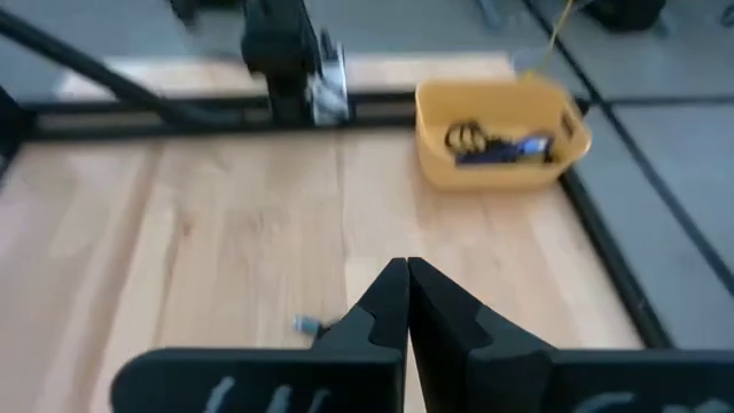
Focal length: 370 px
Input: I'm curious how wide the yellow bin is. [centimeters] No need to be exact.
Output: Roughly 14cm.
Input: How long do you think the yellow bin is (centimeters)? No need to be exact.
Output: Roughly 21cm.
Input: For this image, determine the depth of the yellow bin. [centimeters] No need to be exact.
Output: Roughly 51cm.
